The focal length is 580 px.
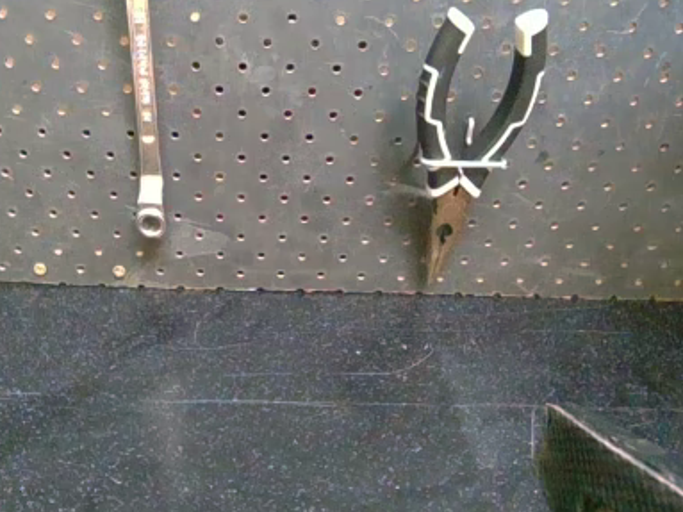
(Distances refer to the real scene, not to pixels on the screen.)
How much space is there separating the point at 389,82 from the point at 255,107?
75mm

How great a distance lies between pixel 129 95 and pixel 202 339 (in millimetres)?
146

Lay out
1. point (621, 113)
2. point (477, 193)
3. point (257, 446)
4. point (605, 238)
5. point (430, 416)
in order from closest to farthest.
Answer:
1. point (257, 446)
2. point (430, 416)
3. point (477, 193)
4. point (621, 113)
5. point (605, 238)

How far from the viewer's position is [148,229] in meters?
0.338

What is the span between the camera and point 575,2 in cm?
31.9

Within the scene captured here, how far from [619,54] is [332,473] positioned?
0.267 m

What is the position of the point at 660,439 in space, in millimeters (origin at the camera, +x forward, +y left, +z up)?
(314, -153, -89)

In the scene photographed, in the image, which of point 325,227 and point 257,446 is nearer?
point 257,446

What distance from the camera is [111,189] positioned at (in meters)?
0.333

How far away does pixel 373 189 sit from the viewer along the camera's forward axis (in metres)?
0.355

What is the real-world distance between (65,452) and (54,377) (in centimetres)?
5.1

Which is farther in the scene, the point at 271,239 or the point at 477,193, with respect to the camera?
the point at 271,239

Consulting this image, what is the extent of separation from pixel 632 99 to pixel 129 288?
32.0 centimetres

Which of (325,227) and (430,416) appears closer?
(430,416)

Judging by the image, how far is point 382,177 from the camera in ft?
1.156

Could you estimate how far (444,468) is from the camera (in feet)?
0.923

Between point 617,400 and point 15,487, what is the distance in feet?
0.993

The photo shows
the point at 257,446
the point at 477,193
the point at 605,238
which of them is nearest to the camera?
the point at 257,446

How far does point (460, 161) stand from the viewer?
0.315 m

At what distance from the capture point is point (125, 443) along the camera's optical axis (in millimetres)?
265

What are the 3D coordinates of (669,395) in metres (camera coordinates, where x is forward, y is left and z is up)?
(0.343, -0.172, -0.074)

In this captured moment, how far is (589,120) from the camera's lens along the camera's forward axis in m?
0.352

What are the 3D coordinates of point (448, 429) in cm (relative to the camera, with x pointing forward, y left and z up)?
(30.1, -5.1, -8.5)
